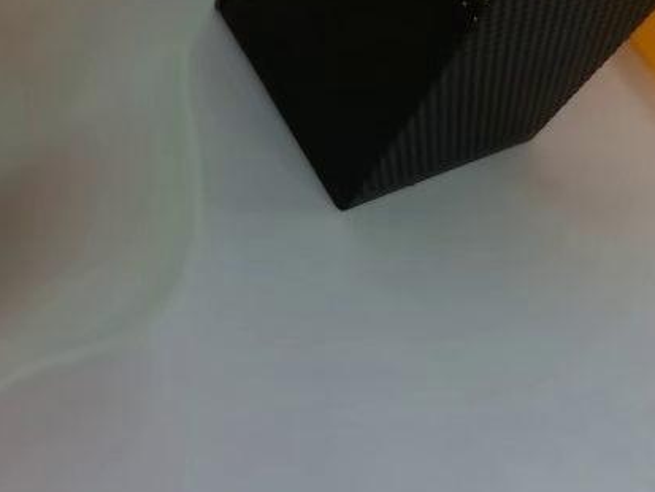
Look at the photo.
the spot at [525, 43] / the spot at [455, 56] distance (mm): 20
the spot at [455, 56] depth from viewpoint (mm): 196
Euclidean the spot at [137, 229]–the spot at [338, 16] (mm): 68
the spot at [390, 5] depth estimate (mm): 205
